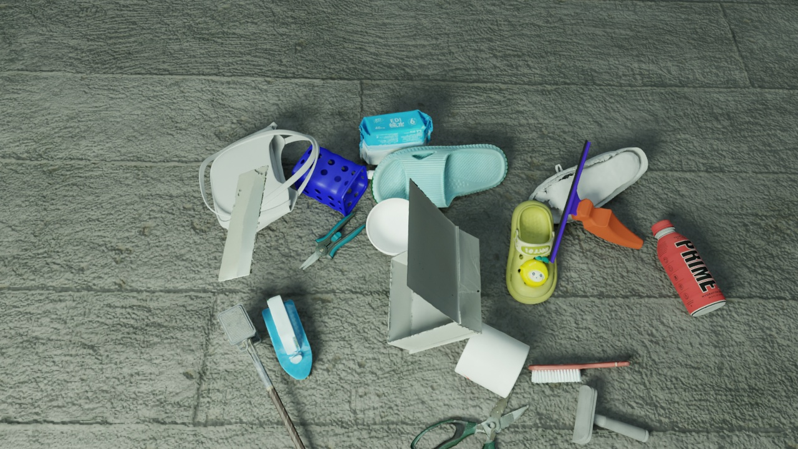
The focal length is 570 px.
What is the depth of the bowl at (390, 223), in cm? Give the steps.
Edges: (390, 198), (390, 256)
Physical span across the view ≈ 10.5 cm
Span in pixels = 256 − 198 = 58 px
Distance = focal length × physical span / span in pixels = 570 × 10.5 / 58 = 103.2 cm
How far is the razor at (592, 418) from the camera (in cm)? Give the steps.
Edges: (573, 432), (648, 432)
Physical span across the view ≈ 12.0 cm
Span in pixels = 648 − 573 = 75 px
Distance = focal length × physical span / span in pixels = 570 × 12.0 / 75 = 91.2 cm
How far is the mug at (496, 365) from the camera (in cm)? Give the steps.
Edges: (465, 346), (519, 373)
Physical span across the view ≈ 10.0 cm
Span in pixels = √((519 − 465)² + (373 − 346)²) = 60 px
Distance = focal length × physical span / span in pixels = 570 × 10.0 / 60 = 95.0 cm
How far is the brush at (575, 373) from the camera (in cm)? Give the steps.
Edges: (528, 368), (630, 364)
Physical span across the view ≈ 16.9 cm
Span in pixels = √((630 − 528)² + (368 − 364)²) = 102 px
Distance = focal length × physical span / span in pixels = 570 × 16.9 / 102 = 94.4 cm
